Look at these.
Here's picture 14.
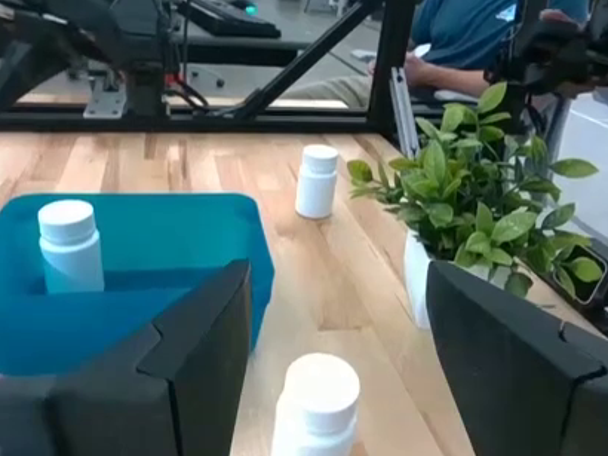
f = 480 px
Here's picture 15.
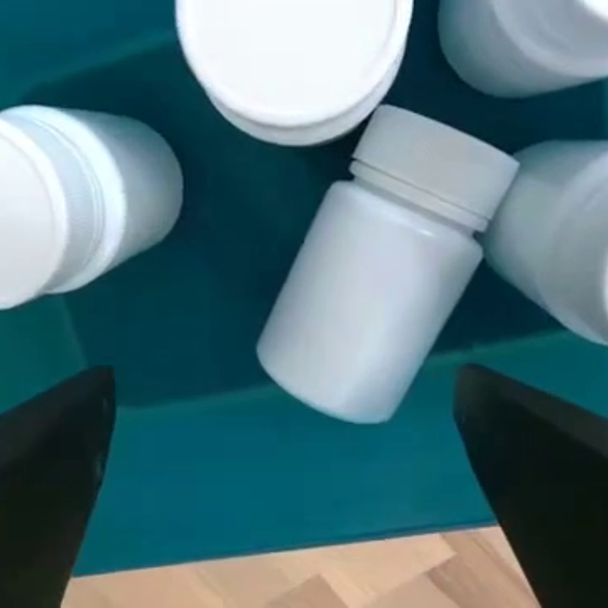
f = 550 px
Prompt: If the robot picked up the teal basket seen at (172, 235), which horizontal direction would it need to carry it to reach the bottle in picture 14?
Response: Right

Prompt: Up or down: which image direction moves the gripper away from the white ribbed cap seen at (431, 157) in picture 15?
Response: Down

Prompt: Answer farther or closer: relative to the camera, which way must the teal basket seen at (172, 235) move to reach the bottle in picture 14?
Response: Closer

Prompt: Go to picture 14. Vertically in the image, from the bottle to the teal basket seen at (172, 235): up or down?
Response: Up

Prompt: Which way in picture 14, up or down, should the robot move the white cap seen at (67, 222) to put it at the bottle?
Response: Down

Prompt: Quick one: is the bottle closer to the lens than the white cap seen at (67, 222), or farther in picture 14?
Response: Closer

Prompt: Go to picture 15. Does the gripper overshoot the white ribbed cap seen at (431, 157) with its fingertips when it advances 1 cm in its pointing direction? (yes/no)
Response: No

